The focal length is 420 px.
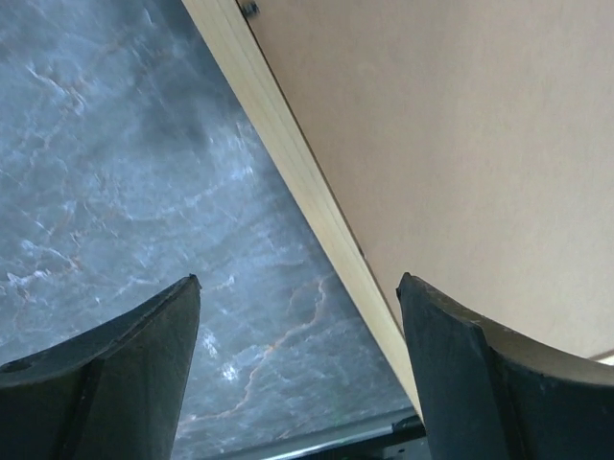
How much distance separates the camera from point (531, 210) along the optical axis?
0.219 meters

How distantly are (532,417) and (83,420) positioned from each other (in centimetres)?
7.3

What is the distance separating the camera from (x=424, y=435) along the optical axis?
36.2 cm

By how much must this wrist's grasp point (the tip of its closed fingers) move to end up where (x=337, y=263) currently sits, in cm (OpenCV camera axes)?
(1.8, -0.2, 6.7)

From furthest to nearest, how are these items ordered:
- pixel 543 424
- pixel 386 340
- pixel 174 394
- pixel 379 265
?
pixel 386 340, pixel 379 265, pixel 174 394, pixel 543 424

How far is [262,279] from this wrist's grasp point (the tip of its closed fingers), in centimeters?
8.8

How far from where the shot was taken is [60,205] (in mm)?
190

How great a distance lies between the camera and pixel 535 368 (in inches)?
2.68

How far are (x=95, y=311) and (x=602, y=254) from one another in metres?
0.298

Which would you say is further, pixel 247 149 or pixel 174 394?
pixel 247 149

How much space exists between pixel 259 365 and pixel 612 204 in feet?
0.764

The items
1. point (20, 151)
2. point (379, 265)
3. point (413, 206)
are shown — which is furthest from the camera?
point (379, 265)

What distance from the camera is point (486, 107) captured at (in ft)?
0.596

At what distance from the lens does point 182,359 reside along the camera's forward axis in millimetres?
124

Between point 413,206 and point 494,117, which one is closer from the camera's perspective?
point 494,117

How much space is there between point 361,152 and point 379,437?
0.283 metres

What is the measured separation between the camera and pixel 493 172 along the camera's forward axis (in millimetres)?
202

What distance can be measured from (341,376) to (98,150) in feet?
0.725

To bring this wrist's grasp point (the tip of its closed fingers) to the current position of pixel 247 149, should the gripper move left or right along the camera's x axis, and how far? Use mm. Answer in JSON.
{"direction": "left", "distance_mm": 24}

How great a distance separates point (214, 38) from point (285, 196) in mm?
81

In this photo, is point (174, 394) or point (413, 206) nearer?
point (174, 394)

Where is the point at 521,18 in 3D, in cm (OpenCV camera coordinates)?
(8.5, -8.4, 16.5)

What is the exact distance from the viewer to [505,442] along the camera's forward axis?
2.84 inches

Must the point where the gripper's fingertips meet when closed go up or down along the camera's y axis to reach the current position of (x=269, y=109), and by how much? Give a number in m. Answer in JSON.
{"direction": "up", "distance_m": 0.066}

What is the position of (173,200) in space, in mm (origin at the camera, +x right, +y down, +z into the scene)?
(-63, -14, 197)

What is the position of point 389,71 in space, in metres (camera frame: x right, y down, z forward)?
(0.033, -0.064, 0.168)

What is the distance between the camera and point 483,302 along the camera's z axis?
261 millimetres
